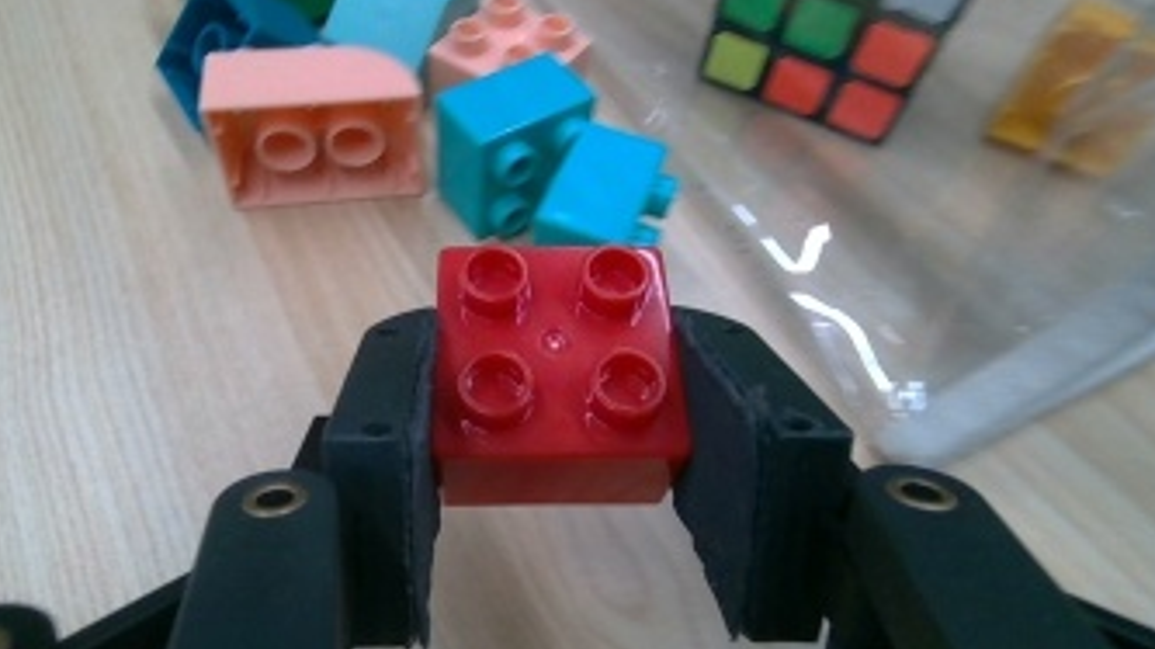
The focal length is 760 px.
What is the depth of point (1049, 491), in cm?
15.3
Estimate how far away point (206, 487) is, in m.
0.146
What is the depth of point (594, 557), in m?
0.142
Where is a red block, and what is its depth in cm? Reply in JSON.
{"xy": [556, 369], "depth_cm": 9.4}
